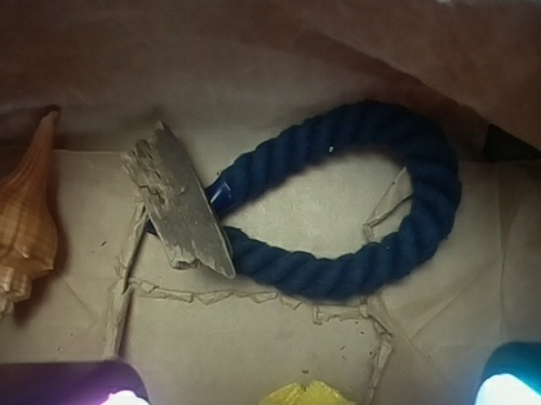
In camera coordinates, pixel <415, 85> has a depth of 15.6 centimetres.
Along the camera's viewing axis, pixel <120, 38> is 14.1 centimetres out.
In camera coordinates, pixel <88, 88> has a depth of 16.9 centimetres.
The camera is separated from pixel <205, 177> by 17.9 centimetres.
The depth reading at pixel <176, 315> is 17.2 centimetres.
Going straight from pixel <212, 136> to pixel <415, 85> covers 8.3 centimetres.
